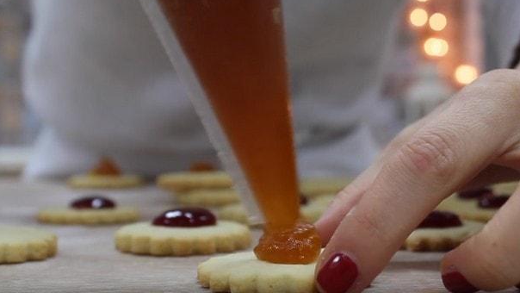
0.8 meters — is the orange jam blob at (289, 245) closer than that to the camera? yes
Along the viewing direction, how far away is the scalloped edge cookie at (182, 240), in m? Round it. about 0.48 meters
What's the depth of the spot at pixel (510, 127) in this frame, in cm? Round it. about 42 centimeters
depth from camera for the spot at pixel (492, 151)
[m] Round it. about 0.41 meters
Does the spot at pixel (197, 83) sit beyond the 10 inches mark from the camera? yes
